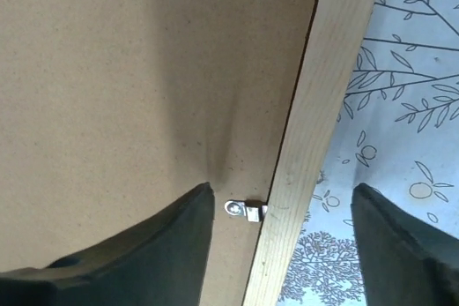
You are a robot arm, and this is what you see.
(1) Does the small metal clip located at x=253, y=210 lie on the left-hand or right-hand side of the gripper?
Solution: Left.
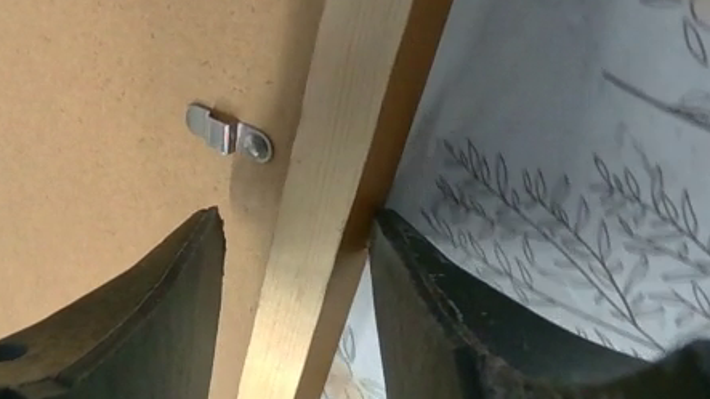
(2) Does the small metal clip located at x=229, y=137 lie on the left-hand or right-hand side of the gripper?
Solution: Left.
